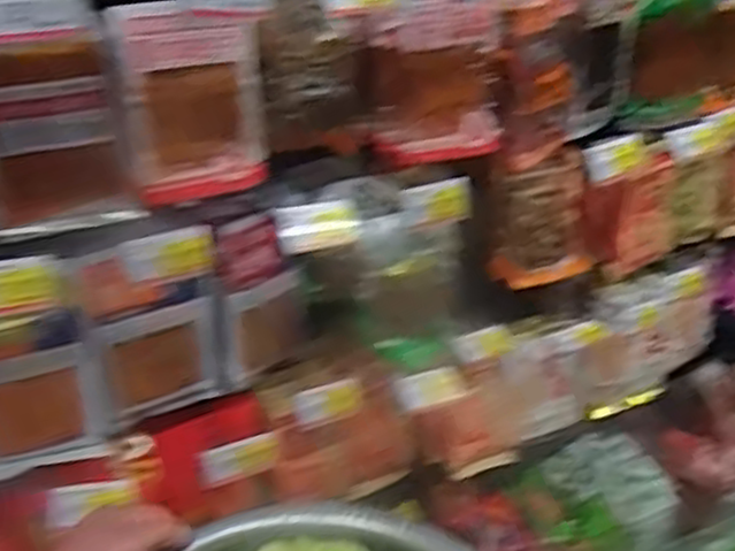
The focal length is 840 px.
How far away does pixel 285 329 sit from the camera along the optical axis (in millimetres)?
1461

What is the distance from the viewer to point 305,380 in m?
1.437

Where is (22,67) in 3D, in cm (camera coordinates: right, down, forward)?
(-38.9, -23.5, 93.8)

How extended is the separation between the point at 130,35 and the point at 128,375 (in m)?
0.488

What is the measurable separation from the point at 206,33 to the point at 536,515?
3.918 feet

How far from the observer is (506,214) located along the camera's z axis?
4.868 feet

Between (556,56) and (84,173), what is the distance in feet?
2.358

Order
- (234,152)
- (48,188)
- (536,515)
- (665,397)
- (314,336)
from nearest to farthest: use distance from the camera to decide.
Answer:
(48,188)
(234,152)
(314,336)
(536,515)
(665,397)

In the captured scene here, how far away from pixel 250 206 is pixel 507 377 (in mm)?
587

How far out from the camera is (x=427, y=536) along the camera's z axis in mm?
580

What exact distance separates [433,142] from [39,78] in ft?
1.912

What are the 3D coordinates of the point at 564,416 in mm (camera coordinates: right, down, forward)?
(402, 289, 1736)

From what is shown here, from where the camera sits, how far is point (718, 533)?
188.9 centimetres

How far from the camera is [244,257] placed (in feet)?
4.081

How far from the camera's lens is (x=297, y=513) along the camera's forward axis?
23.95 inches

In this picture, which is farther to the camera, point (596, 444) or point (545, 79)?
point (596, 444)

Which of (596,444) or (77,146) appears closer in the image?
(77,146)

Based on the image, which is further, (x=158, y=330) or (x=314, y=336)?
(x=314, y=336)

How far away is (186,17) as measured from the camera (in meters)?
1.046

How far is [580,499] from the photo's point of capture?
1.784m

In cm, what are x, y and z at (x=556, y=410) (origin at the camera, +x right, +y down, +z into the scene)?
(37.9, 27.1, 170.6)

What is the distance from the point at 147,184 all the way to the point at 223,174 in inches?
4.43

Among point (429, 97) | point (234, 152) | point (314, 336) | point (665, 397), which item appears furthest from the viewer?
point (665, 397)
